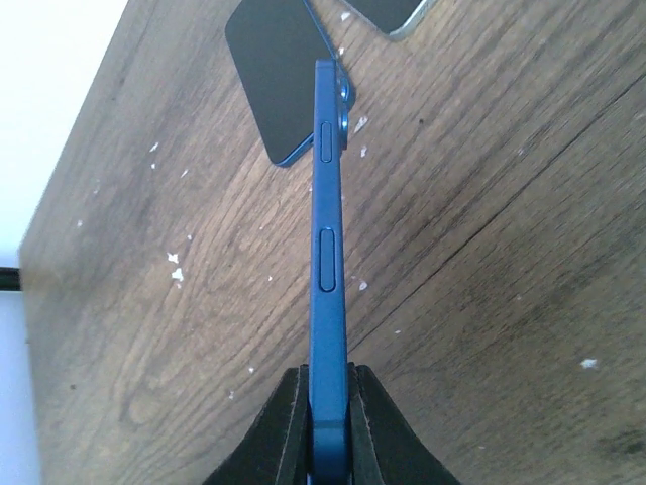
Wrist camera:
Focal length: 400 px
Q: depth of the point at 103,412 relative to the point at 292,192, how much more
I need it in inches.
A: 5.0 inches
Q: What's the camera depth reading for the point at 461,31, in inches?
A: 7.5 inches
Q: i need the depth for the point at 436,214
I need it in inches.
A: 7.3 inches
